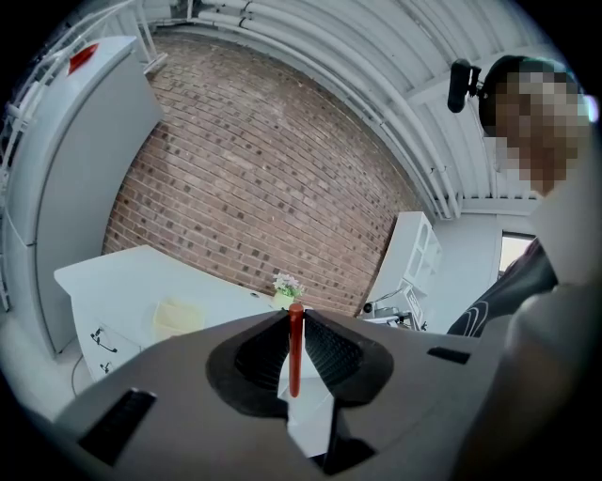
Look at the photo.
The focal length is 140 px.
please estimate depth for pixel (408, 173)
A rough figure will do.
Answer:
I'd estimate 60 inches.
How far does the camera sit from the red pen @ (294, 350)? A rough figure will do.
Answer:
Approximately 4 inches.
Which of pixel (242, 147) and pixel (421, 229) is at the front, depth-wise?
Answer:
The closer one is pixel (242, 147).
Determine whether pixel (212, 262) or pixel (327, 187) is closer to the camera.
Answer:
pixel (212, 262)
Measure pixel (343, 293) to the red pen @ (294, 350), straight line. A rough figure will do.
Answer:
They're about 50 inches apart.
